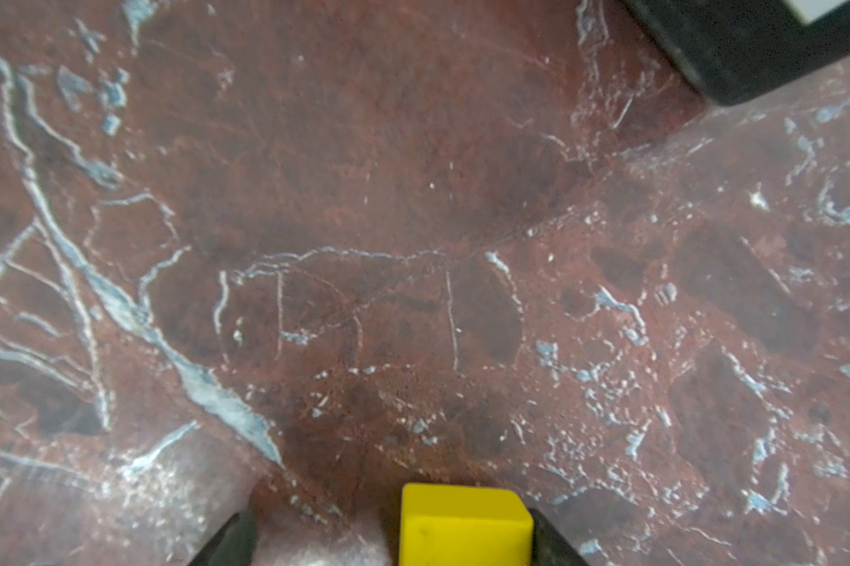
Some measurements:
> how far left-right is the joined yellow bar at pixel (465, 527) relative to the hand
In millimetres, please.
18 millimetres right
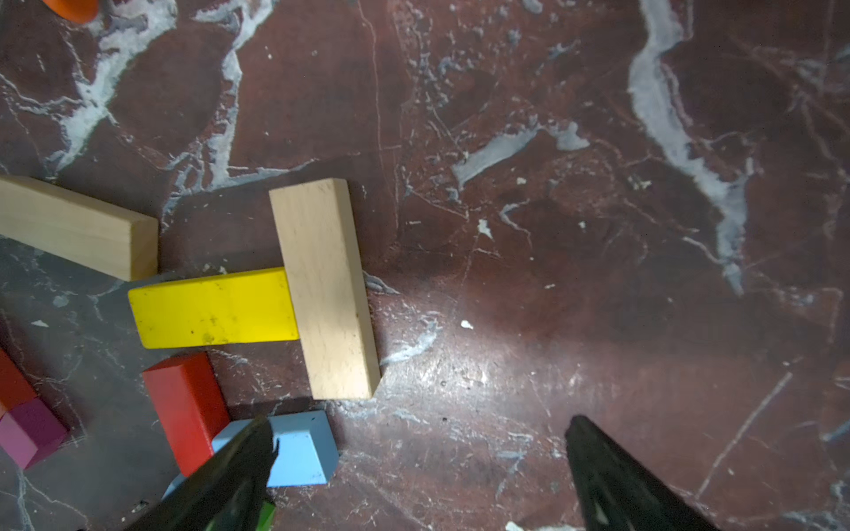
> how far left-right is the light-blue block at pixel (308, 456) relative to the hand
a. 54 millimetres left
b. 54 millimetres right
a.
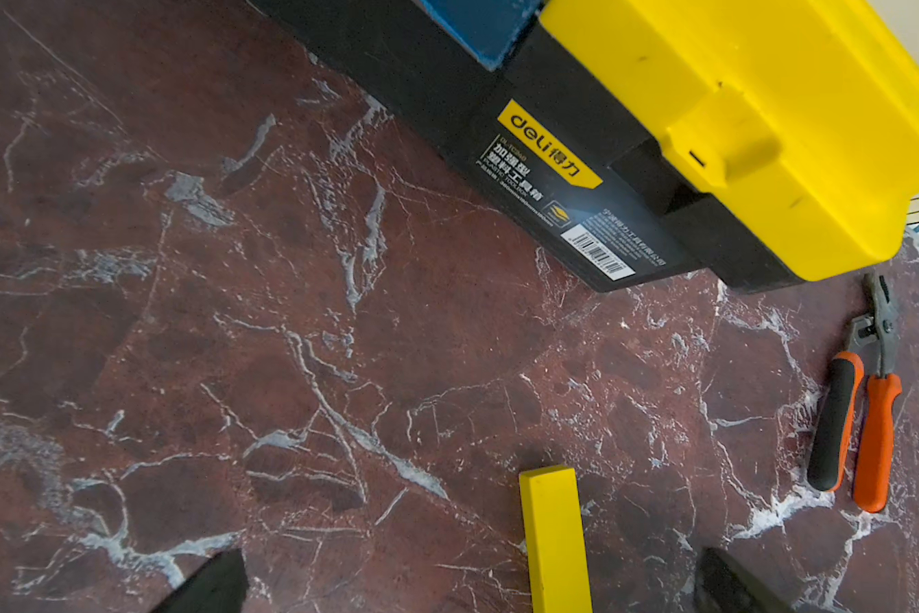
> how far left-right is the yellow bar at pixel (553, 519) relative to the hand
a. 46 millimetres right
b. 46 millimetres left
a.
